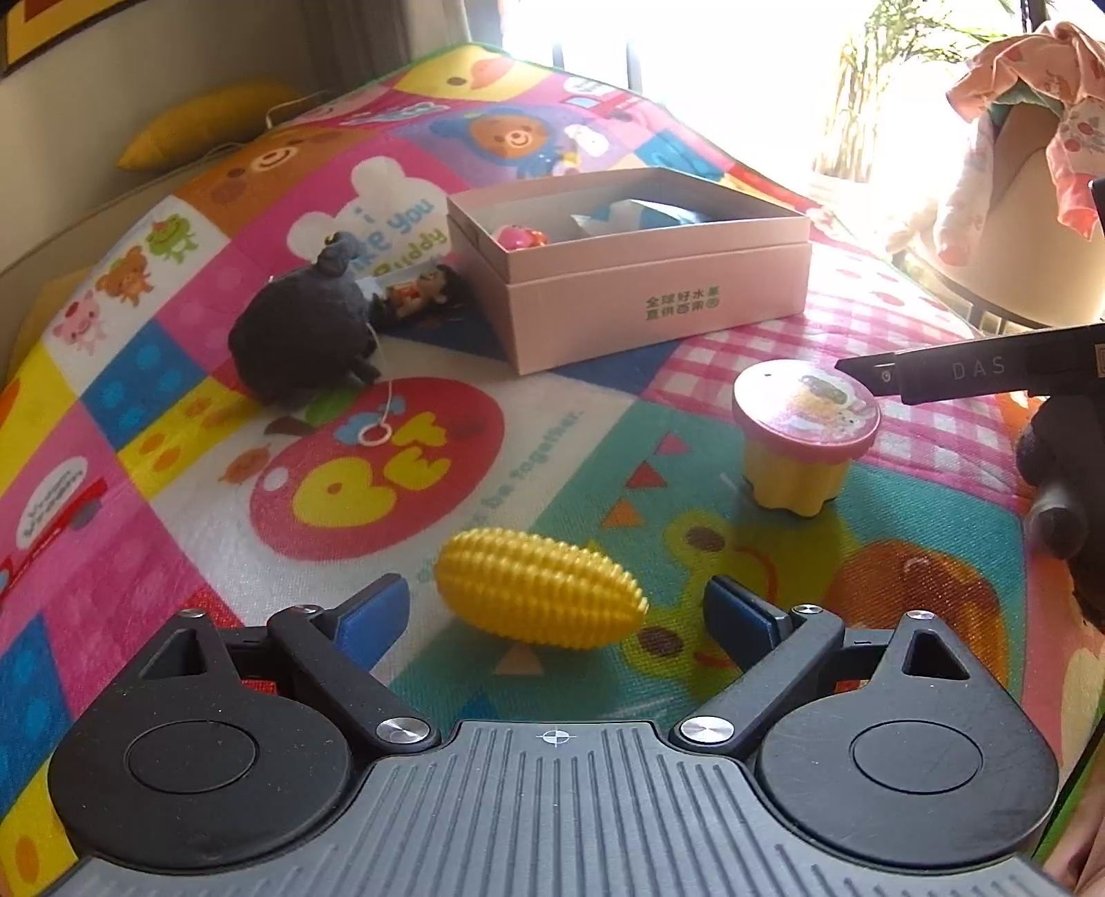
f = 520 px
- the yellow toy corn max extent: 0.058 m
- the colourful play mat-the pink lid closer to camera: the pink lid
- gripper opening for the yellow toy corn: 0.029 m
- shallower of the pink box and the blue packet: the pink box
- nearer item, the yellow toy corn vs the small doll: the yellow toy corn
